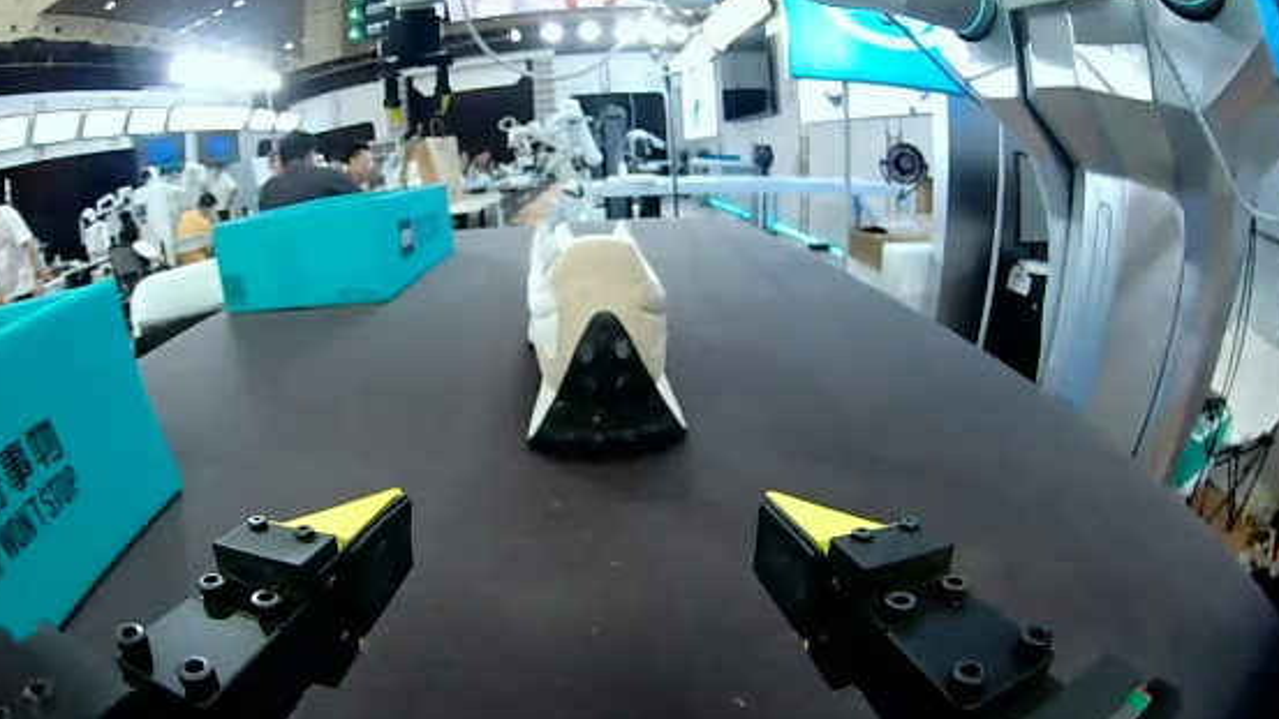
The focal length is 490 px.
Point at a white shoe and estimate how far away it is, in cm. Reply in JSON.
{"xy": [595, 297], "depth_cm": 25.4}
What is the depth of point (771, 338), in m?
0.428
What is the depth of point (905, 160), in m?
2.595
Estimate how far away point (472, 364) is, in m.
0.413
